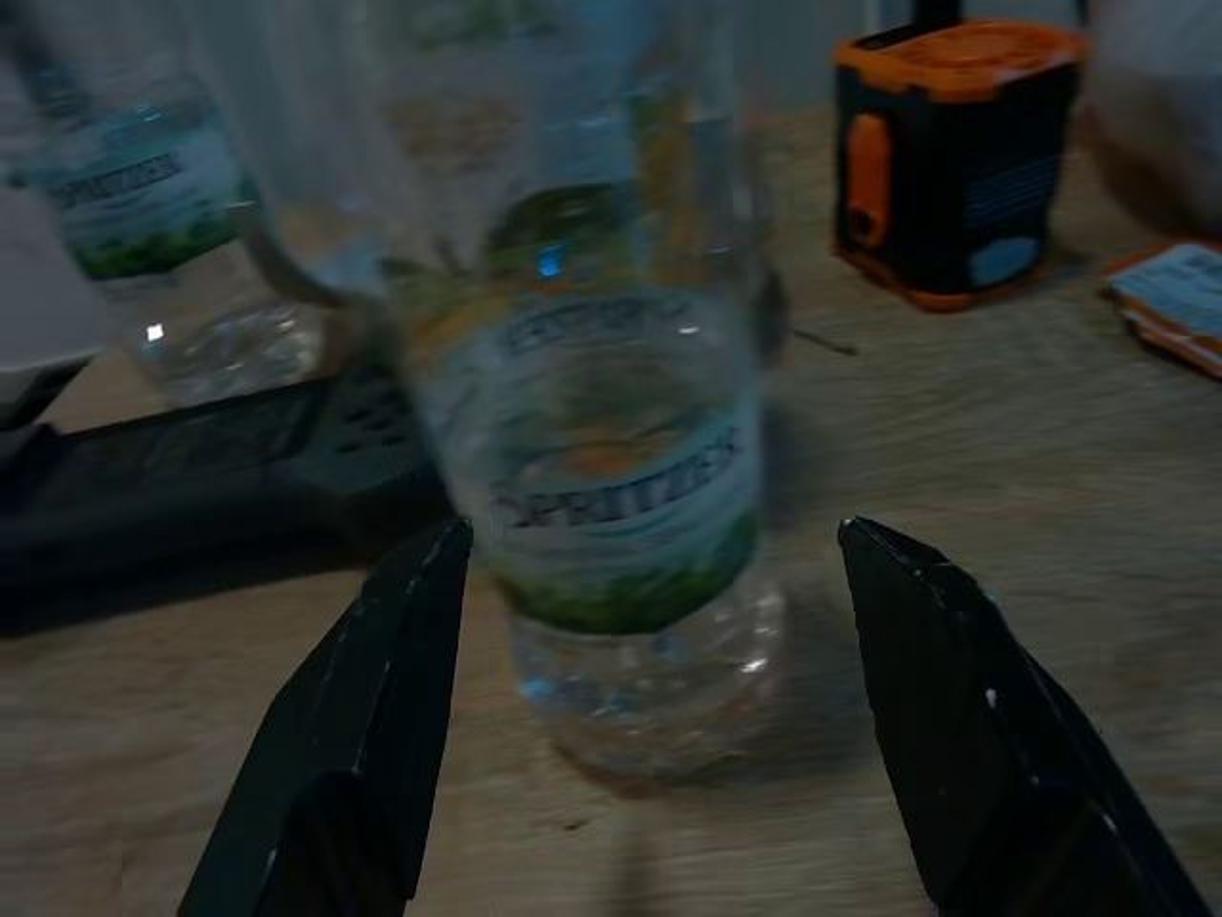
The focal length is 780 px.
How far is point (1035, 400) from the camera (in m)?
0.255
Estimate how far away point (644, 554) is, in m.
0.131
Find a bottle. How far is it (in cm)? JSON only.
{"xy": [138, 170], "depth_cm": 27.5}
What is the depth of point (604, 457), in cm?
12.0
